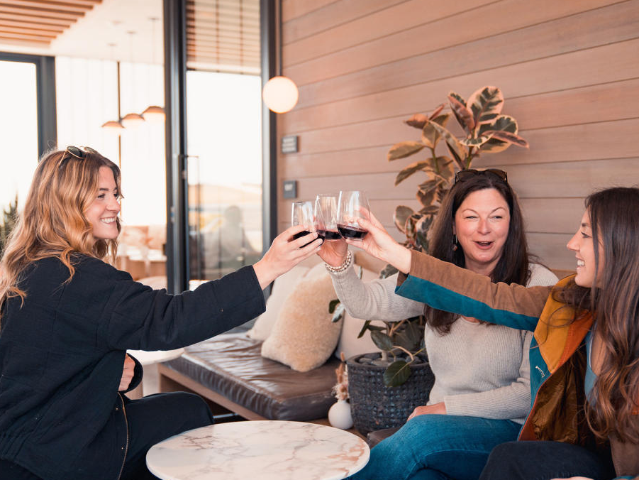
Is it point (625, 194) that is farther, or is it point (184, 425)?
point (184, 425)

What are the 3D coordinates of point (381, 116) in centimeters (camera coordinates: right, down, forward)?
(30, -59, 337)

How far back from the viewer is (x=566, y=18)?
2399 mm

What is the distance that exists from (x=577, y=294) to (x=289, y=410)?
4.48 feet

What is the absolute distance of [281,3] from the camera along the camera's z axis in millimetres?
4252

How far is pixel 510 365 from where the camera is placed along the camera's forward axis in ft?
6.10

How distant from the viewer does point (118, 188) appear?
1.86 m

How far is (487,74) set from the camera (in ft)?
9.00

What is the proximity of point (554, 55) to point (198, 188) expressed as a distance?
107 inches

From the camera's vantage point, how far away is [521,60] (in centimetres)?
259

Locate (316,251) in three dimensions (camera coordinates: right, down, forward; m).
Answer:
(-0.01, 0.03, 1.63)

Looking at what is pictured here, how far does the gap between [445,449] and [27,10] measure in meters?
6.29

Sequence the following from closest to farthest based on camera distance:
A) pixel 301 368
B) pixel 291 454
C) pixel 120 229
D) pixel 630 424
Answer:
1. pixel 630 424
2. pixel 291 454
3. pixel 120 229
4. pixel 301 368

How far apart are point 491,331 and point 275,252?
67 cm

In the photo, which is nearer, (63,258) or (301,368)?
(63,258)

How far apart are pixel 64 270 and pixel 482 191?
3.67ft

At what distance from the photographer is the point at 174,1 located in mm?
4656

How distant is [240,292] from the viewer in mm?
1575

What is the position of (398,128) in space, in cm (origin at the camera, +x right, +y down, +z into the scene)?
(37, -52, 326)

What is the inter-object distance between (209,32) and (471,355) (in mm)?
3354

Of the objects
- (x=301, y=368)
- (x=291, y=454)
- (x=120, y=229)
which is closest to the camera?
(x=291, y=454)

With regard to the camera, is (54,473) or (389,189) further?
(389,189)

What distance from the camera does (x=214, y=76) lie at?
4.56 m
